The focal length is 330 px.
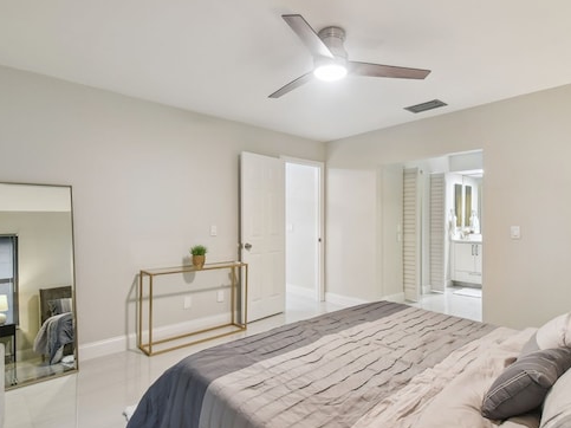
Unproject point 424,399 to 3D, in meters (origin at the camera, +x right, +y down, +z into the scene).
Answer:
(0.54, 0.72, 1.25)

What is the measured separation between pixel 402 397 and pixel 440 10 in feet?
6.81

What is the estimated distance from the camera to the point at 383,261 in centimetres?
462

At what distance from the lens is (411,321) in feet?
7.27

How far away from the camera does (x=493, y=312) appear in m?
3.35

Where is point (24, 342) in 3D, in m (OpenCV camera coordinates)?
(-2.05, 1.01, 2.61)

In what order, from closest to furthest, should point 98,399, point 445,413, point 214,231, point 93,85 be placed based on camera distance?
point 445,413 < point 98,399 < point 93,85 < point 214,231

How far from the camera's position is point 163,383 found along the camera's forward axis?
162cm

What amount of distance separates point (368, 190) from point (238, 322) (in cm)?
246

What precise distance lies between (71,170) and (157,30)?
157 centimetres

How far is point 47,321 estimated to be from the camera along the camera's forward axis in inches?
108

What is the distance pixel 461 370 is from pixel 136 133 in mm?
3335

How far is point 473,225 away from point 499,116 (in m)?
3.85

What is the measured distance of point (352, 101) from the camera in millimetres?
3412

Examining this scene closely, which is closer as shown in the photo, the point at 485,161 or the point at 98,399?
the point at 98,399

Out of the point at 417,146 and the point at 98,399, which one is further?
the point at 417,146

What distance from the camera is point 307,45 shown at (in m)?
1.90

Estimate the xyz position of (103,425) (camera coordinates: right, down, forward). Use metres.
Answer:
(-1.13, 1.31, 2.04)

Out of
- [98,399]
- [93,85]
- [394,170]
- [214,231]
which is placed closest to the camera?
[98,399]

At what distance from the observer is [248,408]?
1.21 meters

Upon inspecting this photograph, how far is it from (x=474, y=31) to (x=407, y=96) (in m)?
1.11

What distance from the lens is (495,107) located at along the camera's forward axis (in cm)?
339

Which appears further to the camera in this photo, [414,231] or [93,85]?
[414,231]
